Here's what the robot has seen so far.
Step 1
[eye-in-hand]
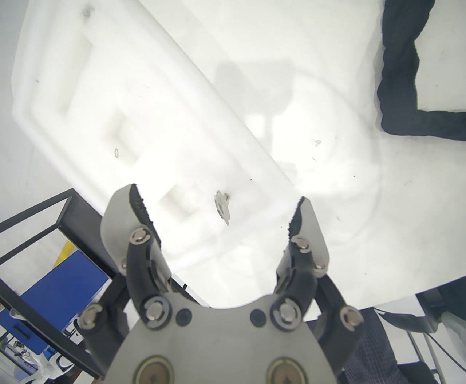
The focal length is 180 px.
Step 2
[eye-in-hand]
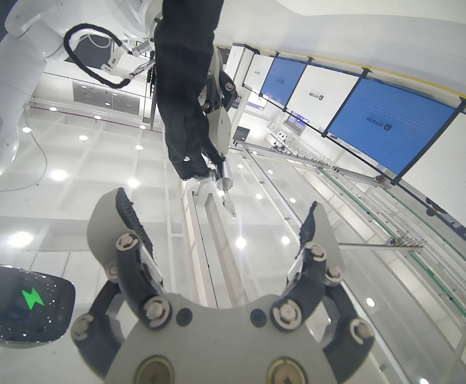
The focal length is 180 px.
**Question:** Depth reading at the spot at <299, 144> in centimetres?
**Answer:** 657.2

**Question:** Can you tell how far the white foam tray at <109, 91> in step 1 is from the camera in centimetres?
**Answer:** 16.2

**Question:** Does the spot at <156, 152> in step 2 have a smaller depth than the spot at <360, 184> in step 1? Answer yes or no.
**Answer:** no

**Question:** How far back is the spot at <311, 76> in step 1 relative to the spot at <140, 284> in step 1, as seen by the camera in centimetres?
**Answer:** 7.0

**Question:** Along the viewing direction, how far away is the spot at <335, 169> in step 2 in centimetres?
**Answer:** 654.0

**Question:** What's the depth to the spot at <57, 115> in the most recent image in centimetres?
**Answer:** 565.9

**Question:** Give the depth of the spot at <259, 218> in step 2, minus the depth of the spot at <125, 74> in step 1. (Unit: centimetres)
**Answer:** 523.4

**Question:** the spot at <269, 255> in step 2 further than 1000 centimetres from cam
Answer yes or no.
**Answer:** no

